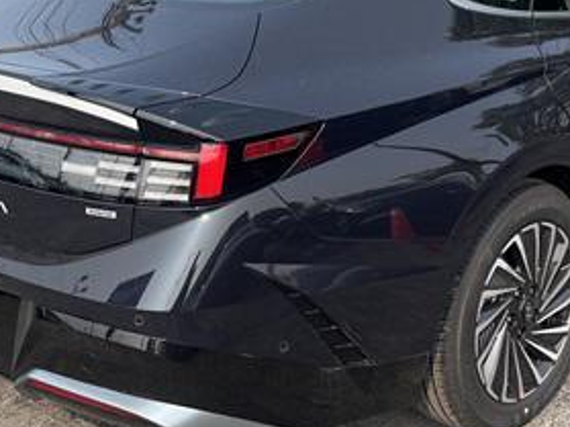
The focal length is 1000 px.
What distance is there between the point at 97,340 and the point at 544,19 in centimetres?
158

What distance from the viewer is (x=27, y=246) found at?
2391mm

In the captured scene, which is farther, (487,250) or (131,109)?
(487,250)

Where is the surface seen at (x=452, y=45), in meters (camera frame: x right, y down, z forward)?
(0.45, -0.45, 2.62)

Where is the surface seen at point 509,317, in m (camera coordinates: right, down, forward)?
(0.64, 0.30, 2.82)

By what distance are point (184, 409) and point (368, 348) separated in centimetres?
46

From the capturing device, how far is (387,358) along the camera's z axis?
2.48 metres

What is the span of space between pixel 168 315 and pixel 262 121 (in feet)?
1.53

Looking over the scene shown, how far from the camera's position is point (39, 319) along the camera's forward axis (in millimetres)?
2366

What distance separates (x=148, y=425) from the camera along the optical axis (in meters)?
2.29

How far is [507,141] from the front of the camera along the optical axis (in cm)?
262

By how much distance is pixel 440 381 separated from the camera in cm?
265

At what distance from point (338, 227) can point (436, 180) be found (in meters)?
0.32

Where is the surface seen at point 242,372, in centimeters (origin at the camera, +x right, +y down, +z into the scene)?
(-9, 35, 226)

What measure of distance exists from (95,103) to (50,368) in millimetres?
638

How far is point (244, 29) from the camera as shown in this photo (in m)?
2.49

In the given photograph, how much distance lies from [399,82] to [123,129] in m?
0.71

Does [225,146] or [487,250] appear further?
[487,250]

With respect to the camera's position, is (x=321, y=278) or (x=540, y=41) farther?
(x=540, y=41)

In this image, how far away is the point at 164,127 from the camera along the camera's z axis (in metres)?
2.15

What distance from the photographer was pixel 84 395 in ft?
7.68
